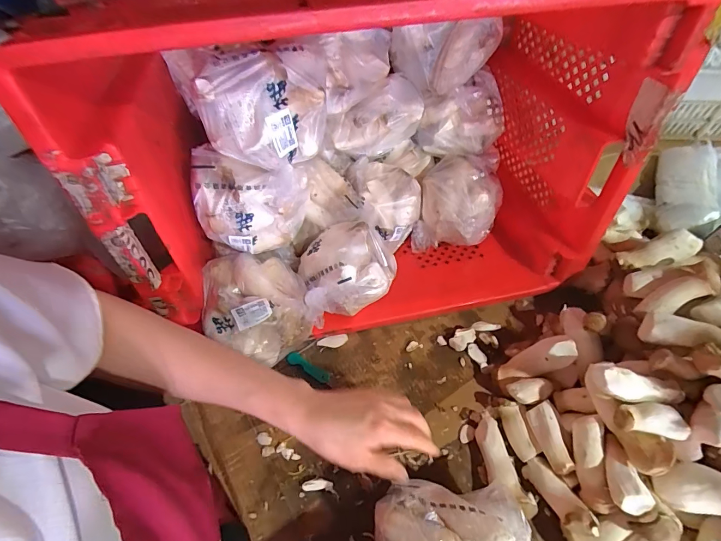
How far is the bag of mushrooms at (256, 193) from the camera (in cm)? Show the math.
Edge pixels: (191, 195), (309, 195)
Physical size ≈ 15.5 cm
Size in pixels = 309 − 191 = 118 px
Focal length ≈ 380 px
Depth = focal length × physical size ÷ size in pixels = 380 × 15.5 ÷ 118 = 49.9 cm
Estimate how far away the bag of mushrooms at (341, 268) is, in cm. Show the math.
Edge pixels: (298, 268), (396, 268)
Physical size ≈ 14.4 cm
Size in pixels = 396 − 298 = 98 px
Depth = focal length × physical size ÷ size in pixels = 380 × 14.4 ÷ 98 = 55.8 cm
